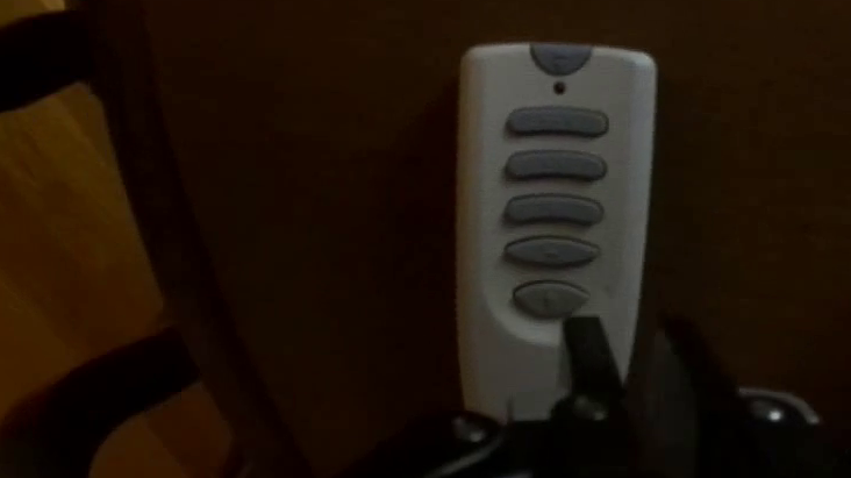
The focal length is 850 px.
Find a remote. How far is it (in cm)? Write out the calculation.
Location: (556, 99)
Edge pixels: (456, 228), (646, 236)
Span in pixels = √((646 - 456)² + (236 - 228)²) = 190 px
Actual span ≈ 4.4 cm
Depth = focal length · actual span / span in pixels = 850 · 4.4 / 190 = 19.7 cm
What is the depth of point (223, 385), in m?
0.257
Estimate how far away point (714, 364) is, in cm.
14.9
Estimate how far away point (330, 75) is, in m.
0.235
